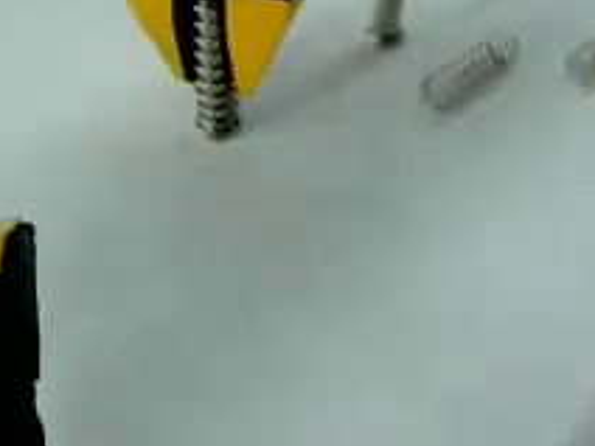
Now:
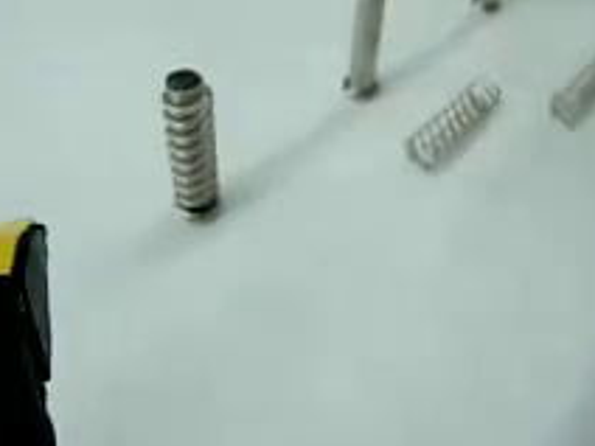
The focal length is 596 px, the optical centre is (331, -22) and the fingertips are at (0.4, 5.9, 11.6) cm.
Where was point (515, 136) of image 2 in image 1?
[529, 88]
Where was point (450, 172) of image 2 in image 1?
[463, 117]
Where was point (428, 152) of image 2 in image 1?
[442, 95]
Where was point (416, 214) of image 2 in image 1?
[429, 158]
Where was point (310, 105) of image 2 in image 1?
[332, 49]
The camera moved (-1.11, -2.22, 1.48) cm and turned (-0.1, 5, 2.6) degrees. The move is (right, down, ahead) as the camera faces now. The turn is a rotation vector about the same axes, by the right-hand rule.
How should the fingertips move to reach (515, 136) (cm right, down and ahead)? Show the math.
Match in image 1: (529, 88)
Lens distortion: noticeable, but triangulation still works here
With the camera's turn undone = (529, 88) rotated by (0.1, -5, -2.6) degrees = (477, 76)
Shift in y = 76 − 136 = -60 px
Pixels from centre = 76 − (-22) = 98 px
Depth = (focal length × move down − pixels from centre × move ahead) / shift = (596 × (-2.22) − 98 × 1.48) / (-60) = (-1323.12 − 145.04) / (-60) = -1468.16 / (-60) = 24.5 cm
Right of the camera ≈ 8.1 cm
Down from the camera ≈ 6.9 cm
Offset = (right, down, depth) − fingertips = (8.1, 6.9, 24.5) − (0.4, 5.9, 11.6) = (7.7, 1.0, 12.9) cm
Between the fingers? no
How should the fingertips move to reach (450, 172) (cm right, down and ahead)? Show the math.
Match in image 1: (463, 117)
Lens distortion: too large to triangulate
Depth by eye ≈ 21.7 cm
Right of the camera ≈ 4.6 cm
Down from the camera ≈ 7.5 cm
Offset = (right, down, depth) − fingertips = (4.6, 7.5, 21.7) − (0.4, 5.9, 11.6) = (4.2, 1.6, 10.1) cm
Between the fingers? no
